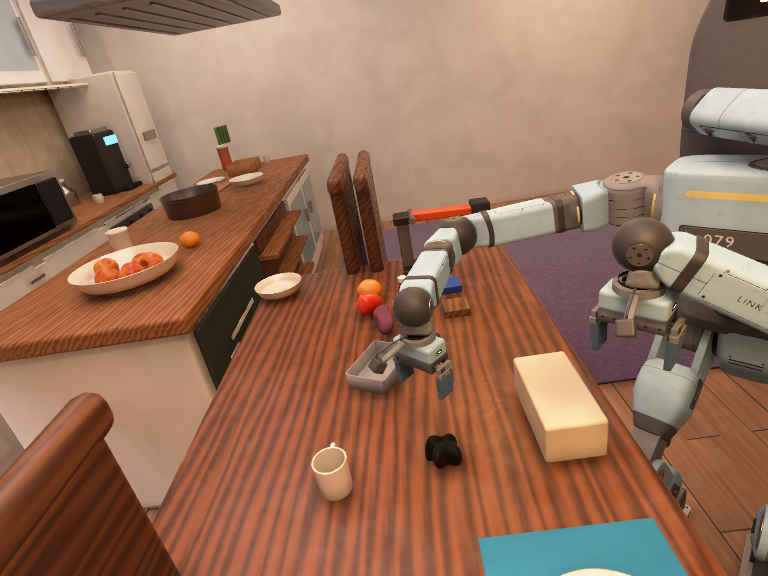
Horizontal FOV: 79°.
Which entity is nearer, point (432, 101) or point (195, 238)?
point (195, 238)

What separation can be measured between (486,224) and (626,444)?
23.04 inches

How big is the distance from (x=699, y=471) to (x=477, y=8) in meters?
4.207

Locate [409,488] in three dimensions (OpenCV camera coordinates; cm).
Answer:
(5.5, 42.9, 100.3)

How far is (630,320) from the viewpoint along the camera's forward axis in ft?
2.004

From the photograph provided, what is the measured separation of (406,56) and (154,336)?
3.909 metres

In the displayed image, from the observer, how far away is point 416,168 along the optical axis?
16.435ft

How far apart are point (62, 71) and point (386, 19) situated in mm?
2841

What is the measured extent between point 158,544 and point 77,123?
446.3cm

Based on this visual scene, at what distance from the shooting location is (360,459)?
1.099m

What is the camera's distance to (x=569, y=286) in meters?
3.215

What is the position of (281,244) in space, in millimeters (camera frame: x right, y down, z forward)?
(-606, -257, 2772)

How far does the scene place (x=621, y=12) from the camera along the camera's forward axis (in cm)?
440.2

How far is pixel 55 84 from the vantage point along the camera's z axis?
384.3 cm

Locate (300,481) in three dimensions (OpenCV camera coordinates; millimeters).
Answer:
(-190, 441, 1070)

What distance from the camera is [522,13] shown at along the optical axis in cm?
439.6

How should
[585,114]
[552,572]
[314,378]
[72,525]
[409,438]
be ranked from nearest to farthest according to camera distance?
1. [72,525]
2. [552,572]
3. [409,438]
4. [314,378]
5. [585,114]

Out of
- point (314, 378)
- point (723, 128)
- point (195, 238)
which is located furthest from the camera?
point (195, 238)

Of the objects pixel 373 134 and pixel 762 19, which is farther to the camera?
pixel 373 134

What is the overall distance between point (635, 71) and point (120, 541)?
547.0 centimetres

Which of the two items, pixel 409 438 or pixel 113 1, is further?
pixel 113 1

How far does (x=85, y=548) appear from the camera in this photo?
2.131 ft

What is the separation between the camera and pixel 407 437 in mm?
1138
